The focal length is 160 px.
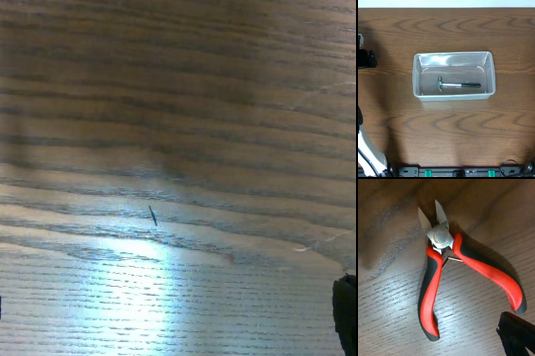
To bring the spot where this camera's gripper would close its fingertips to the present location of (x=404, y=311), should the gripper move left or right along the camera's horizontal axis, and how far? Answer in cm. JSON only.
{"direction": "left", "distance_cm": 2.1}

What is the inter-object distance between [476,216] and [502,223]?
0.019 m

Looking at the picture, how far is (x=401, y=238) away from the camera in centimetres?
10.7

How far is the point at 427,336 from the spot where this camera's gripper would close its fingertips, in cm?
4.4

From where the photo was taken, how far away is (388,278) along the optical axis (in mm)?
118

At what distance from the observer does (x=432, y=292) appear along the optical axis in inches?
4.46

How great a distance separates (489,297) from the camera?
137 millimetres

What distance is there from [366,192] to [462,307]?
11.1 cm

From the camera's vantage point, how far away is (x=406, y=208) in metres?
0.100

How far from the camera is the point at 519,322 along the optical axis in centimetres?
8.7

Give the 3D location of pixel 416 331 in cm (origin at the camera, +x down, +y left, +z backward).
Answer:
(5.9, 2.7, -14.3)

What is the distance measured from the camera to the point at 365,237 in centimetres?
10.3

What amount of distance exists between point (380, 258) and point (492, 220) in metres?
0.081

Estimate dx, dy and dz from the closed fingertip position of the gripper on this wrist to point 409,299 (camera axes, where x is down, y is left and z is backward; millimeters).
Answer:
(-8, 15, -34)

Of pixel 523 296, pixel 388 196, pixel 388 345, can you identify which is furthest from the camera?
pixel 388 345

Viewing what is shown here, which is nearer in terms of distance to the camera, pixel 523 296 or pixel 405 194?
pixel 405 194

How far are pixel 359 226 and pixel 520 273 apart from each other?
122 millimetres

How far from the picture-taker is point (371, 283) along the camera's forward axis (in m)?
0.118

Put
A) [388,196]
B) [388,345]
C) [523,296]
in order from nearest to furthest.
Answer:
[388,196]
[523,296]
[388,345]

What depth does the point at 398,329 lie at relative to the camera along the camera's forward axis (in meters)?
0.140

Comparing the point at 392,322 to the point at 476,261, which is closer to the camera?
the point at 476,261

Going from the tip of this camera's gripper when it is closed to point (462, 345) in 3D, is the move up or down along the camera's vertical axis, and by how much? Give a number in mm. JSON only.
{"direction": "down", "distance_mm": 41}

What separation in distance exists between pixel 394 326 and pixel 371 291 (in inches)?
1.58

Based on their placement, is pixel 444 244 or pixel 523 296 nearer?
pixel 444 244

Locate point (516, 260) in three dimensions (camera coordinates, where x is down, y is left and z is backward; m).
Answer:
(-0.005, -0.051, -0.126)

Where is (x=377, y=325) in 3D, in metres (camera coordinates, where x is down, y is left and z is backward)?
(0.053, 0.062, -0.135)

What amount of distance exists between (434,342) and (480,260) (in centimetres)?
9.3
